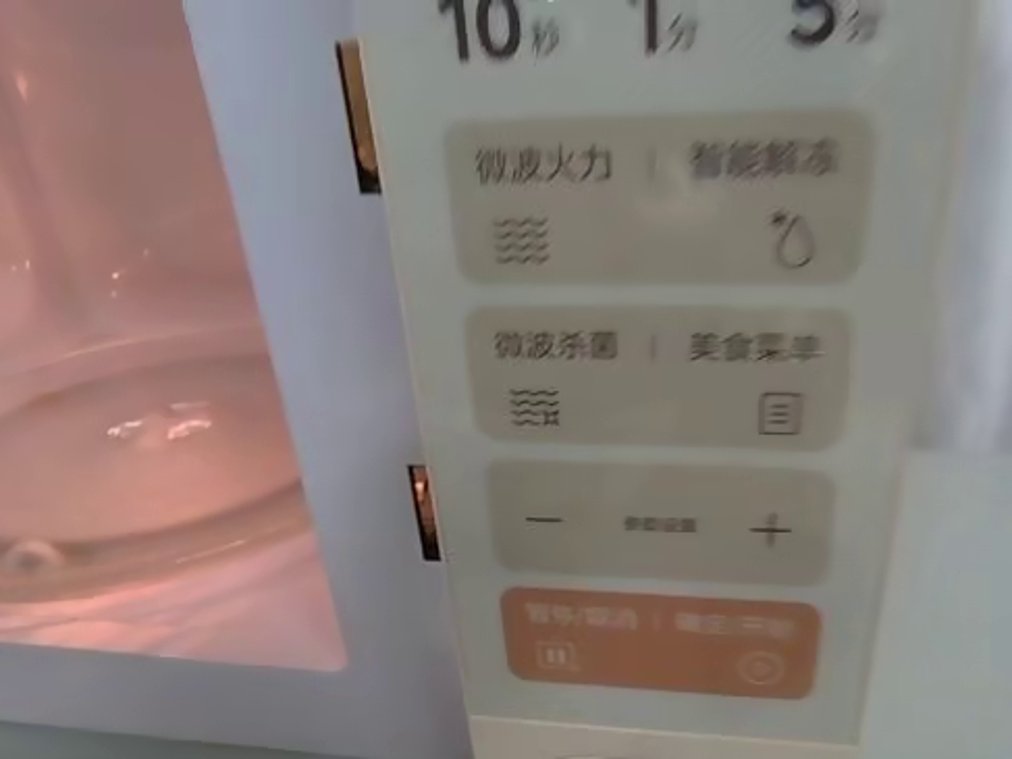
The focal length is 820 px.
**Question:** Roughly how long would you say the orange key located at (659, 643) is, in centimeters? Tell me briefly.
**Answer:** About 5.9 centimetres.

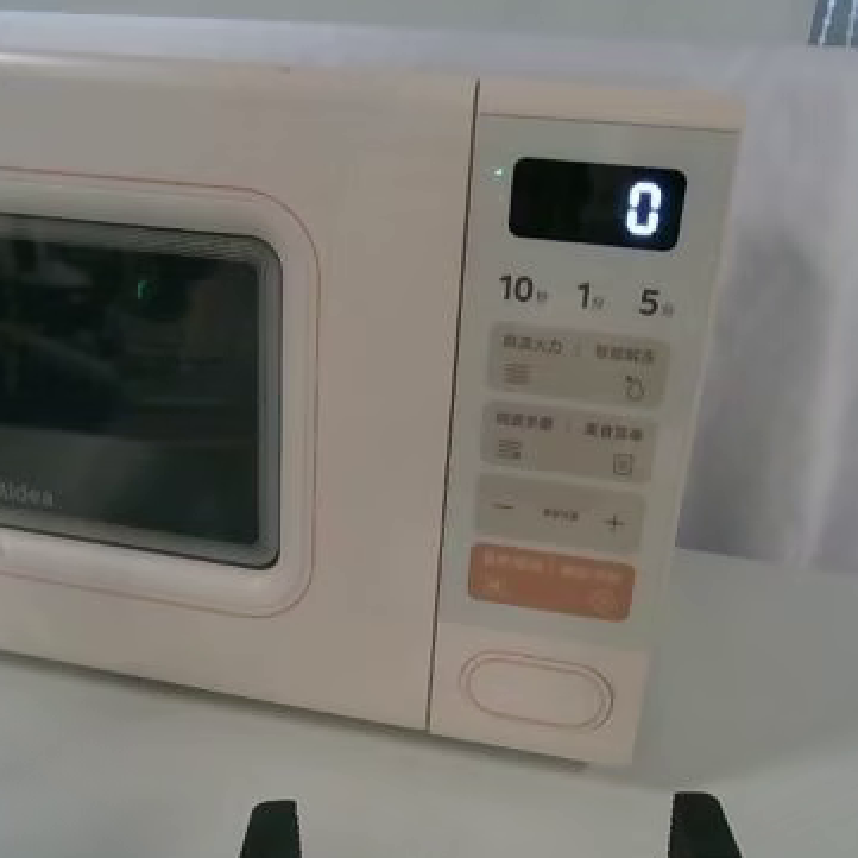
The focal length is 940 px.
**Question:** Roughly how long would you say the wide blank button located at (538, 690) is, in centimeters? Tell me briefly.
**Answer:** About 5.8 centimetres.

